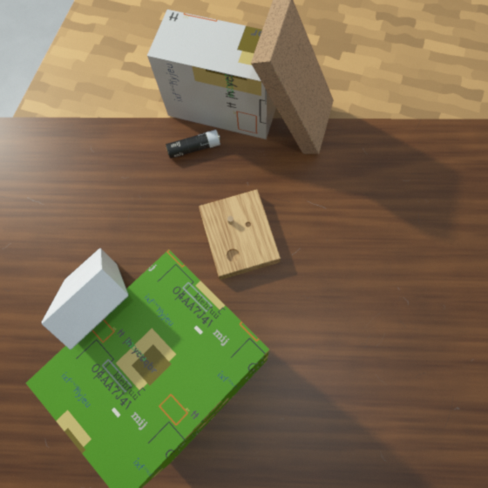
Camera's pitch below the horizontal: 72 degrees
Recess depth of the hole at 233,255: 4 mm
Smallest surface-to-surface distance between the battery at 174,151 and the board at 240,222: 58 mm
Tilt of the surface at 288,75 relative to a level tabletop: 66 degrees
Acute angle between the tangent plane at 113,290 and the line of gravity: 61 degrees
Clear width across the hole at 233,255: 12 mm
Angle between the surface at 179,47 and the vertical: 90 degrees
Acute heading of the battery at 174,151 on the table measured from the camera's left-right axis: 16 degrees
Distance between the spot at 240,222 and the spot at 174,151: 95 mm
